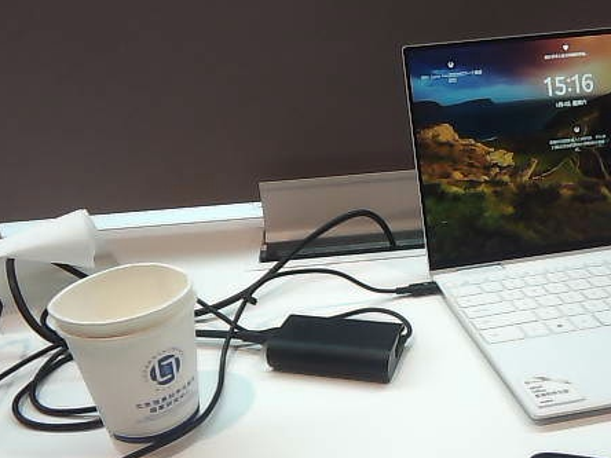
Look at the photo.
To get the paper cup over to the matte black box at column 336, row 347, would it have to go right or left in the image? Right
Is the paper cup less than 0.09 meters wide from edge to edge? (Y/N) Y
